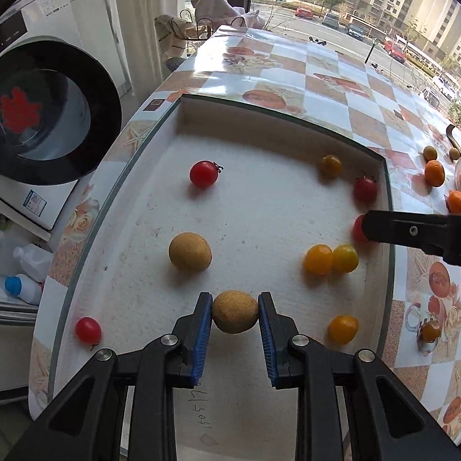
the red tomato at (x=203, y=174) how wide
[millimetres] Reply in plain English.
The span of the red tomato at (x=203, y=174) from edge to edge is 22mm.
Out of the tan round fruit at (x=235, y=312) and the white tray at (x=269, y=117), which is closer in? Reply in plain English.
Depth-wise, of the tan round fruit at (x=235, y=312) and the white tray at (x=269, y=117), the nearer is the tan round fruit.
